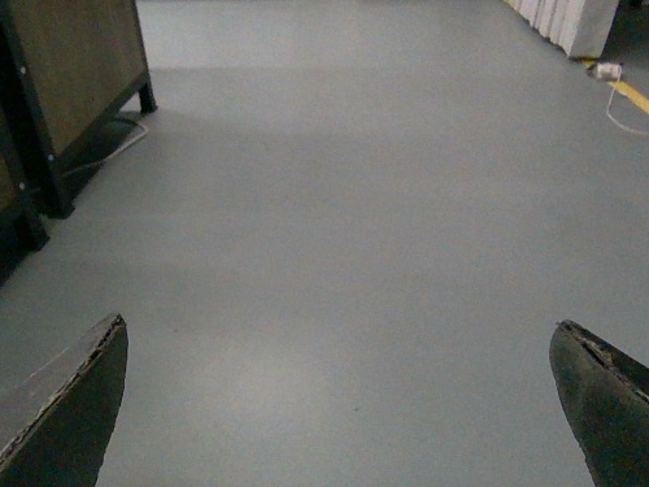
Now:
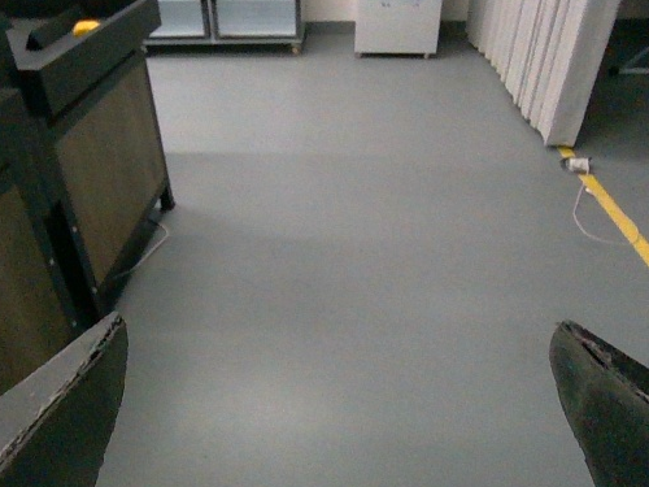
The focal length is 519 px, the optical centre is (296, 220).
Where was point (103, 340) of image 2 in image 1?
on the gripper
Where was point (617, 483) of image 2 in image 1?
on the gripper
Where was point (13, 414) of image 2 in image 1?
on the gripper
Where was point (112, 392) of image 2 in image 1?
on the gripper
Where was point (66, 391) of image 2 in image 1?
on the gripper
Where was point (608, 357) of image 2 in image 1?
on the gripper
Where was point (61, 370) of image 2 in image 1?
on the gripper
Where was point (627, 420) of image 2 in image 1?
on the gripper
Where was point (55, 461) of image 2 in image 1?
on the gripper
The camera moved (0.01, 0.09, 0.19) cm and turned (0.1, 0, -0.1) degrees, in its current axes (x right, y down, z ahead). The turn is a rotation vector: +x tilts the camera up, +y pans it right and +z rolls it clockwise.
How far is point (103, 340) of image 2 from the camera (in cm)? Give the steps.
In image 1: it moves with the camera, so can't triangulate
Estimated depth ≈ 8.8 cm
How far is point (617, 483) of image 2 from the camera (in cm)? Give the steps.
In image 1: it moves with the camera, so can't triangulate
Estimated depth ≈ 8.2 cm
